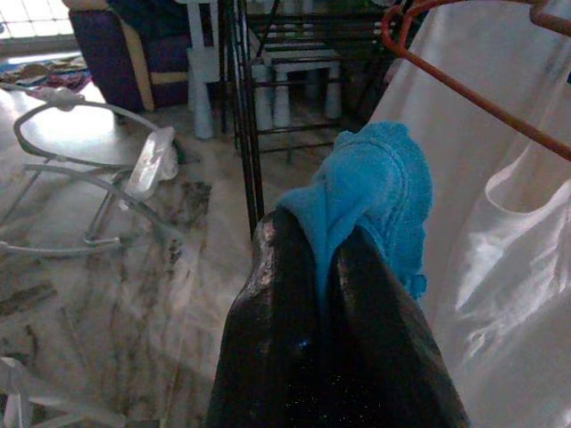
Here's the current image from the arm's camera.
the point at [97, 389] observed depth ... 70.9 cm
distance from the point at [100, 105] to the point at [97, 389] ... 75.8 cm
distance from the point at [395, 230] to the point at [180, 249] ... 94.7 cm
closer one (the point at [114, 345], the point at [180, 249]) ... the point at [114, 345]
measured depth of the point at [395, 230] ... 9.5 cm
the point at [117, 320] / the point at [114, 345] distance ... 6.0 cm
